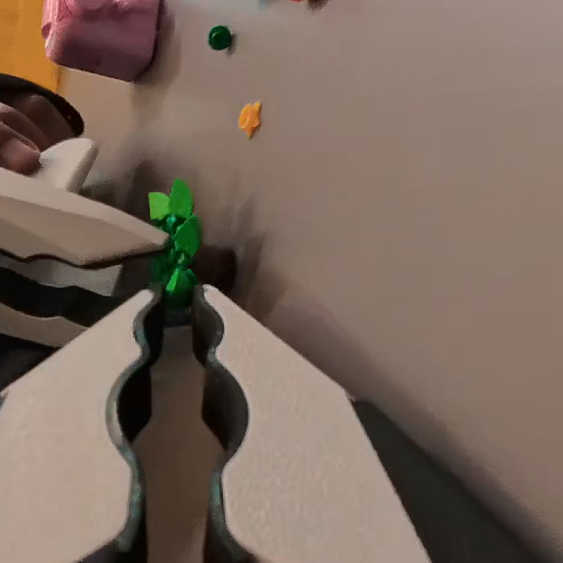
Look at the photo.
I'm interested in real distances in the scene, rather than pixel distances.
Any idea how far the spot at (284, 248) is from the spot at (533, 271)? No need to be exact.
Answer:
7cm
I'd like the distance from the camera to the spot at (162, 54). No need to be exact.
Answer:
27cm
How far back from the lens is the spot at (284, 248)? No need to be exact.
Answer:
15cm
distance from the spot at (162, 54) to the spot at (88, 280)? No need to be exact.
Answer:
12cm
